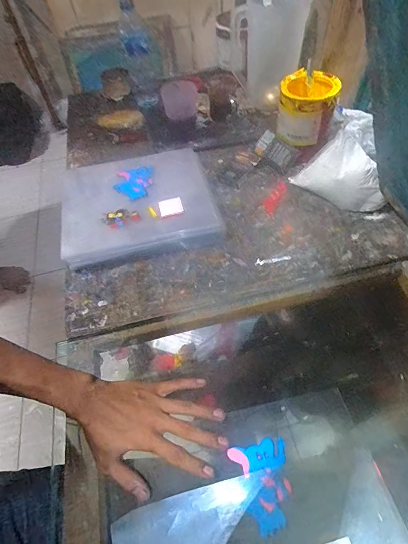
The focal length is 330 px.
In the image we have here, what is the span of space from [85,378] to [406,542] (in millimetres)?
401

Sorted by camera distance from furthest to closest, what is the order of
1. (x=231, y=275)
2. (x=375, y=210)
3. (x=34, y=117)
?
1. (x=34, y=117)
2. (x=375, y=210)
3. (x=231, y=275)

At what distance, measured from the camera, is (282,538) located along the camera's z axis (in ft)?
1.163

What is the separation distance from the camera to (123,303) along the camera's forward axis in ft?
1.751

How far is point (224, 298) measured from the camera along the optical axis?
1.730 feet

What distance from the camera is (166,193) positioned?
61.7cm

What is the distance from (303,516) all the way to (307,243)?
1.283 feet

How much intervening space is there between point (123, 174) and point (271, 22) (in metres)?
0.478

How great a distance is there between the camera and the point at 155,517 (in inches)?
14.27

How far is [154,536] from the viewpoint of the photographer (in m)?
0.356

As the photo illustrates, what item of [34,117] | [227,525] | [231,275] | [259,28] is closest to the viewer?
[227,525]

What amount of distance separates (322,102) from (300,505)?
0.625 metres

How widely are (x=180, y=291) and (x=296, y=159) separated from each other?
36.6 cm

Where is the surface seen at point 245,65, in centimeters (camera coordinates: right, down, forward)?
(10.0, -49.2, 78.4)

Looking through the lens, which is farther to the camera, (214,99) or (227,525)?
(214,99)

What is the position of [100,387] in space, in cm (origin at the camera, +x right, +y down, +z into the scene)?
(-13.3, 14.9, 42.5)

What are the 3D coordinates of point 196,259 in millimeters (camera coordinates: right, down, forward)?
(-13, -22, 574)

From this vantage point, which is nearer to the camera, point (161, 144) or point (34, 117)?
point (161, 144)

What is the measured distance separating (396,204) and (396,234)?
56 millimetres

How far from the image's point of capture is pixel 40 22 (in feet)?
4.870

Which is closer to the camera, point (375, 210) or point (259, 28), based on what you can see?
point (375, 210)

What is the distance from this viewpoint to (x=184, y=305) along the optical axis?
0.525 m

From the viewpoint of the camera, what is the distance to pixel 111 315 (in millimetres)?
522
